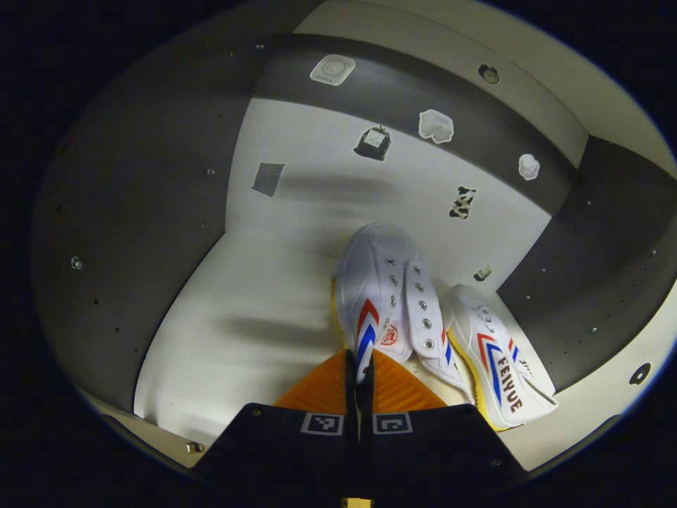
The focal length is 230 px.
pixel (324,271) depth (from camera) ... 0.270 metres
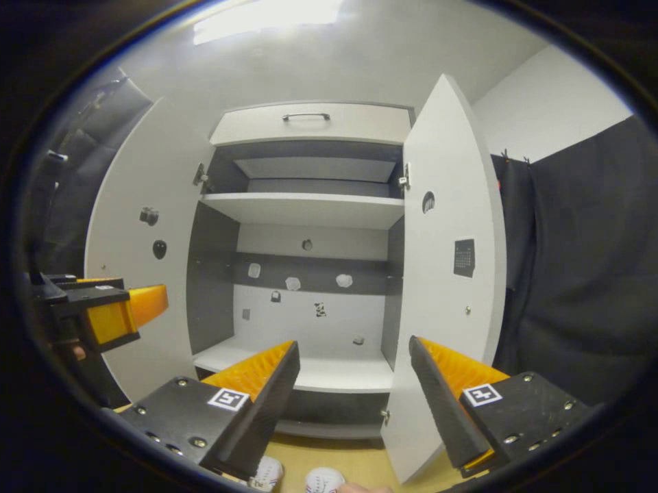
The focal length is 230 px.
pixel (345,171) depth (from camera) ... 0.616 metres
